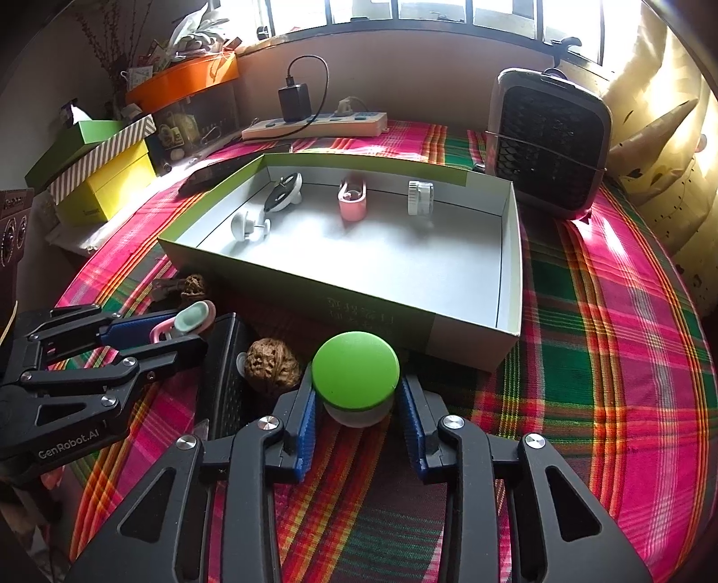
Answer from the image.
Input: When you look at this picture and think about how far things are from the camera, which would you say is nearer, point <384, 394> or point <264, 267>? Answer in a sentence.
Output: Point <384, 394> sits closer.
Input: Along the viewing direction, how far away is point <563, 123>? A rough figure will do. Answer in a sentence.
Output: That's 0.14 m.
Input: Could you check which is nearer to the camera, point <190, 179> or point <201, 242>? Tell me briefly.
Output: Point <201, 242>, it seems.
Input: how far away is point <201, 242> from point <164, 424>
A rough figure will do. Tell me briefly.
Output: Just about 0.16 m.
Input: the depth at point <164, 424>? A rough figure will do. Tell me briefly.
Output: Maybe 0.12 m.
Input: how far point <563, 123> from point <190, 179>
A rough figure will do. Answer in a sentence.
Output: It's about 0.44 m.
